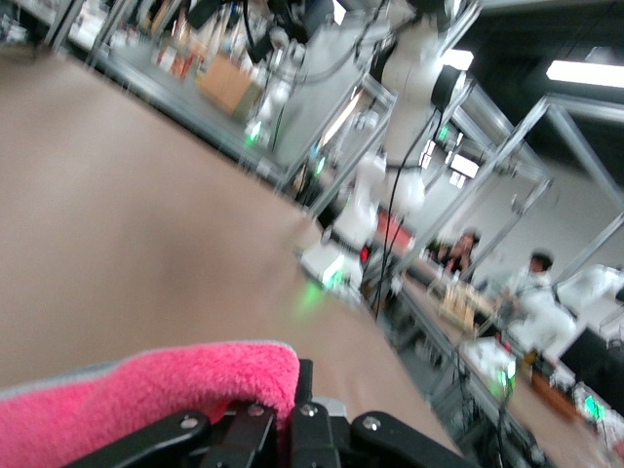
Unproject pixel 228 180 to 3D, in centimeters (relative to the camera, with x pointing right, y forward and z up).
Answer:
(-32.0, 140.0, 21.3)

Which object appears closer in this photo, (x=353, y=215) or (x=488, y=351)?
(x=353, y=215)

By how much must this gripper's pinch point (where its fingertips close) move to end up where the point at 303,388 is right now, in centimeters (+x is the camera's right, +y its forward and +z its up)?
(0.6, -2.7, 0.8)

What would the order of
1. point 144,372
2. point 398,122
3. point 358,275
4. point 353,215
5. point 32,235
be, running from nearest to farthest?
point 144,372 → point 32,235 → point 398,122 → point 353,215 → point 358,275

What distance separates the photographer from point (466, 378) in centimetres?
154.7

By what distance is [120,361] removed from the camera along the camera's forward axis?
0.433 meters

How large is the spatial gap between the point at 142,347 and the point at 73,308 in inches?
3.69

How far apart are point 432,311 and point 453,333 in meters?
0.175

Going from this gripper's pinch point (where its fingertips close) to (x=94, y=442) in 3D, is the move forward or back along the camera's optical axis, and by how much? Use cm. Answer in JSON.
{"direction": "back", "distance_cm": 2.0}

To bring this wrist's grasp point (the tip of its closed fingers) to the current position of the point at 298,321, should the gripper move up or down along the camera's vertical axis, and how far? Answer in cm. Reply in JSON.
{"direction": "down", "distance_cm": 11.9}

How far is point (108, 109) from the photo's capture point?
1.166 meters

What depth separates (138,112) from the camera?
136.6 centimetres

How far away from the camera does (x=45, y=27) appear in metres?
1.204

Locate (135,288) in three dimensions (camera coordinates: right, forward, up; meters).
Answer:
(-0.267, 0.557, -0.074)

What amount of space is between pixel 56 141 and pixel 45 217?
0.985 ft

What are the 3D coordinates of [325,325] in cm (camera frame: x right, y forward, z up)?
(2.4, 90.3, -20.7)

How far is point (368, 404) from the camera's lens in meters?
0.728

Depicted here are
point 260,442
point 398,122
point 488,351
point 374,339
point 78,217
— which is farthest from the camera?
point 488,351

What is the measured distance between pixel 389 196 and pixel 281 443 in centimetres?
99.0

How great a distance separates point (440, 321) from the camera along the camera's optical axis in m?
1.945

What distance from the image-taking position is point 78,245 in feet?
1.809

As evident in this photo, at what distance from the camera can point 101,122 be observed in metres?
1.038

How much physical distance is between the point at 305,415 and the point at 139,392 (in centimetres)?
7.4

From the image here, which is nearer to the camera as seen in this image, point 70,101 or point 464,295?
point 70,101

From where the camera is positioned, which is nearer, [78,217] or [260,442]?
[260,442]

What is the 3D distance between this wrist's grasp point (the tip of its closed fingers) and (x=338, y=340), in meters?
0.740

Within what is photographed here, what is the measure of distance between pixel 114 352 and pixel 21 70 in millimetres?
919
